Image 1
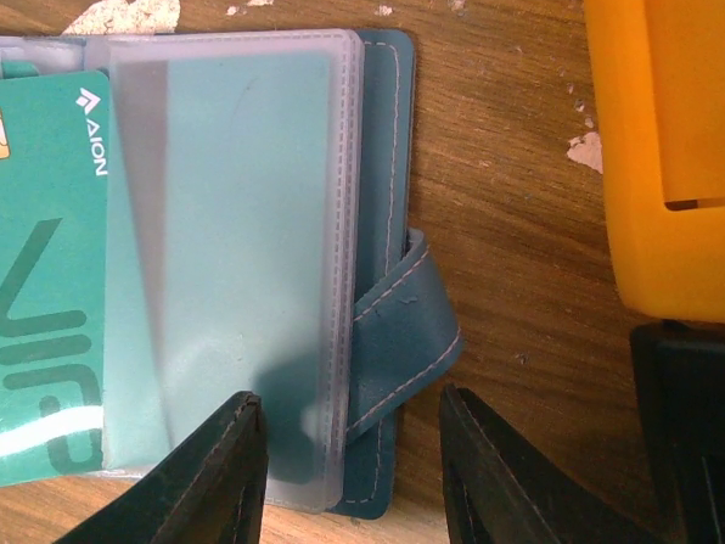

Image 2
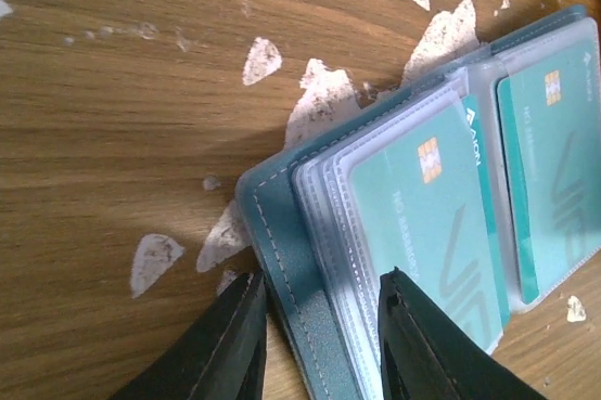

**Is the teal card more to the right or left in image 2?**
right

